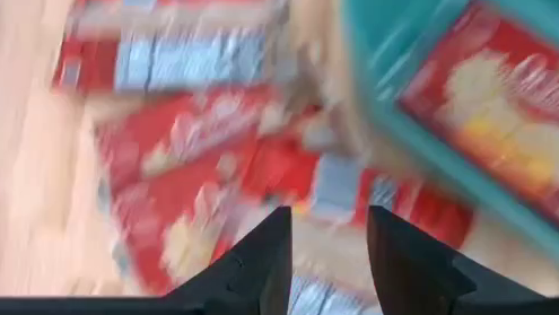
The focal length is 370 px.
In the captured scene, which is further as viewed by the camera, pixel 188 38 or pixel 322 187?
pixel 188 38

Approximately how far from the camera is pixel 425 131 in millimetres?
241

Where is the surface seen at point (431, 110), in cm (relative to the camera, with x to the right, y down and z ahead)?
(10.3, -3.2, 24.1)

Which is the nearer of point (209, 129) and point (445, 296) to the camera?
point (445, 296)

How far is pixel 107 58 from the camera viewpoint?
0.265 metres

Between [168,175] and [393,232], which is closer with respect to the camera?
[393,232]

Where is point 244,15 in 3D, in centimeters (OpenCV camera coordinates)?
(-2.4, -10.0, 25.7)

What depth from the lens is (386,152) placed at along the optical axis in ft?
0.845

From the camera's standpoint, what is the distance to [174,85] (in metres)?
0.254

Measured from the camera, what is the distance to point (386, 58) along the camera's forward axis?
25.7 cm

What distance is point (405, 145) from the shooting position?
24.7 cm

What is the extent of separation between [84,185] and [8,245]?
0.211ft

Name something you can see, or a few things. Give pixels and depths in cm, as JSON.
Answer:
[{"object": "bags", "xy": [184, 177], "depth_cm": 24.4}]

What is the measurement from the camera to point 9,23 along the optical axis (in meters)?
0.298

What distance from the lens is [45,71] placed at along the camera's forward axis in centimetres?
29.0

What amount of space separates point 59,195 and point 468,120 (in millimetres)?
290

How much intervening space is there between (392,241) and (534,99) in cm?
22.1

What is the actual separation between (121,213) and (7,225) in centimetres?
9.1
